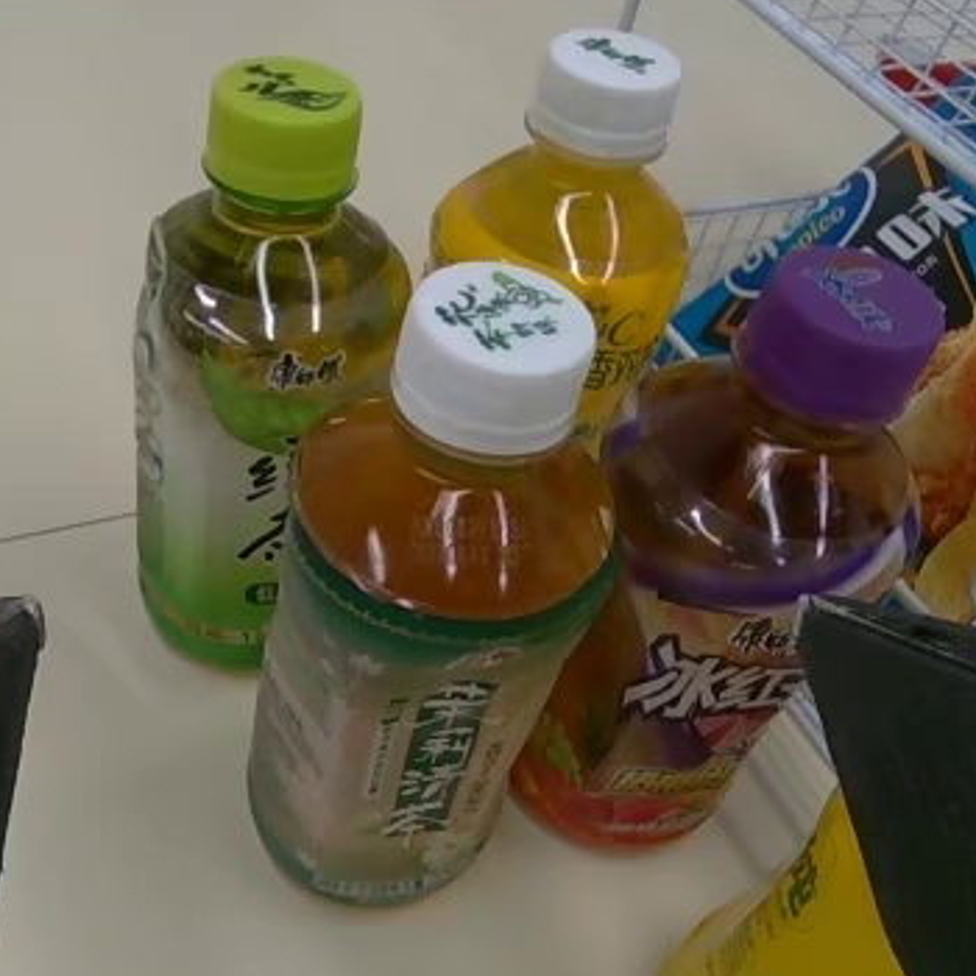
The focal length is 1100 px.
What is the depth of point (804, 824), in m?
0.28
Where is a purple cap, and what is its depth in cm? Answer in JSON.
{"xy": [840, 330], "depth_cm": 17.5}
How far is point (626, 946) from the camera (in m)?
0.25
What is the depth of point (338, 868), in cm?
24.2
